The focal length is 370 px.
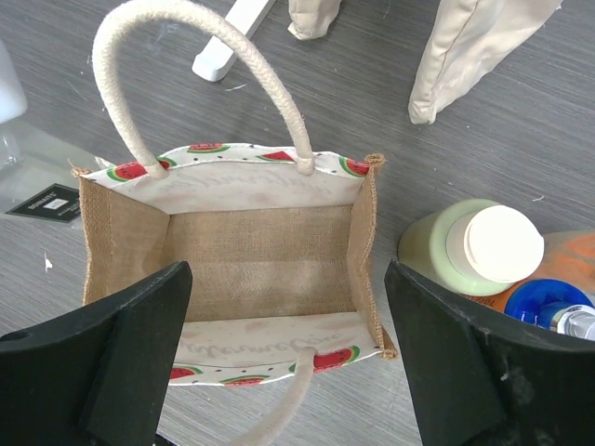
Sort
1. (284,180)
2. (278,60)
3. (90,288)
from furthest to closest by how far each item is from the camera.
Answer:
1. (278,60)
2. (284,180)
3. (90,288)

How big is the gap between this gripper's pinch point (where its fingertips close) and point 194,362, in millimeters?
153

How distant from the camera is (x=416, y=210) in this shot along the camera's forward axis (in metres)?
0.379

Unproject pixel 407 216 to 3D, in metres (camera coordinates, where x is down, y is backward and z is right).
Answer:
(-0.012, -0.379, 0.120)

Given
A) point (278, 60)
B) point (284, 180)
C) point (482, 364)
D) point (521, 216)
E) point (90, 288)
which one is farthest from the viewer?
point (278, 60)

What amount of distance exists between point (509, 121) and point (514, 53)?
75 millimetres

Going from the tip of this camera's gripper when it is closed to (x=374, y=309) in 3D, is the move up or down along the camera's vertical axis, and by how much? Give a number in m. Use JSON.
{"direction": "down", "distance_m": 0.033}

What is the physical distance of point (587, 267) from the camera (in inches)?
9.81

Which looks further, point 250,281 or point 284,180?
point 250,281

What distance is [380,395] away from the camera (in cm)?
36.4

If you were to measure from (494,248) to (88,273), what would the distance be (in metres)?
0.260

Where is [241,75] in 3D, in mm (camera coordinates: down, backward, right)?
(-172, -413, -58)

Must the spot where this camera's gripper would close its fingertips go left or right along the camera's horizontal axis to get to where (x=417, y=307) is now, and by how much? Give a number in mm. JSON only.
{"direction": "right", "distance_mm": 41}

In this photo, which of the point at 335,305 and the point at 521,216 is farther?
the point at 335,305

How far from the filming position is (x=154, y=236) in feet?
1.156

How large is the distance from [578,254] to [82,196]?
0.351 m

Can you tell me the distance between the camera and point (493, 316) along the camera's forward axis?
0.089m

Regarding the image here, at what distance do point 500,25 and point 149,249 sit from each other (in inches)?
13.64

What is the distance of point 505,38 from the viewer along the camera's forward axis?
0.283 meters

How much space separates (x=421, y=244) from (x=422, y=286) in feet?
0.580

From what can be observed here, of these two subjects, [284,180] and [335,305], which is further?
[335,305]

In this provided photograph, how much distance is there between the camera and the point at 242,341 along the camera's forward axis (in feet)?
1.007

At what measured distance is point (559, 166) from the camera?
36.9 cm

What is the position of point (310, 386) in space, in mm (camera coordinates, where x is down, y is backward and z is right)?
(162, -372, 18)

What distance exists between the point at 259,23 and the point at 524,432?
17.39 inches

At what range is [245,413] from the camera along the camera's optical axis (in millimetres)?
375

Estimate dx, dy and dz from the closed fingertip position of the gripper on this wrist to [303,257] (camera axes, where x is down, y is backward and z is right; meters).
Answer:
(0.014, -0.229, 0.014)
